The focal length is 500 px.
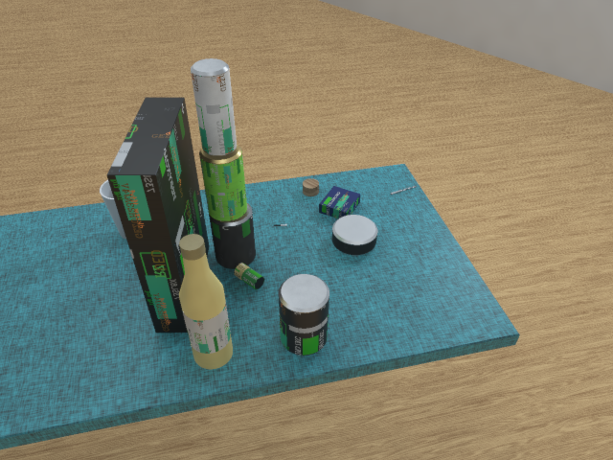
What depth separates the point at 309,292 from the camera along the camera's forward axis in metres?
0.721

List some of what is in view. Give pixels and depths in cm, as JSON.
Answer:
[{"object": "cylinder", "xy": [310, 187], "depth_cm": 105.9}, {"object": "can", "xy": [354, 235], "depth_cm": 92.7}, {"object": "box", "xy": [159, 203], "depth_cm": 62.9}]

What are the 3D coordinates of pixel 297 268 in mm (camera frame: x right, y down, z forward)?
(-16, 70, 910)

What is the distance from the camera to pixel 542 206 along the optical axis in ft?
7.376

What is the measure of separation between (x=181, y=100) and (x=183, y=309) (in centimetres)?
30.6

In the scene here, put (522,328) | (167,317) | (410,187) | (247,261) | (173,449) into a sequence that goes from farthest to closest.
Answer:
(522,328) > (173,449) > (410,187) > (247,261) > (167,317)

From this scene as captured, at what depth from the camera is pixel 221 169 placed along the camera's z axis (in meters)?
0.764

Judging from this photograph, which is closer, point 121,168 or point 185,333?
point 121,168

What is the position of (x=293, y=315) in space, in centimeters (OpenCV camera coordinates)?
(-1.8, 12.1, 70.8)

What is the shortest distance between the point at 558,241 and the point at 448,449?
1085mm

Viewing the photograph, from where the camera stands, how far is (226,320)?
2.342 feet

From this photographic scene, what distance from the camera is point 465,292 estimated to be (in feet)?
2.852

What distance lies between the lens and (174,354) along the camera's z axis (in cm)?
77.2

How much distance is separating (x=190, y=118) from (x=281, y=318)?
2.306 meters

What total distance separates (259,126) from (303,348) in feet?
7.074

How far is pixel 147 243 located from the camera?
0.673 m

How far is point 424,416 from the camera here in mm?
1493

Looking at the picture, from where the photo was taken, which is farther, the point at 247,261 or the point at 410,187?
the point at 410,187
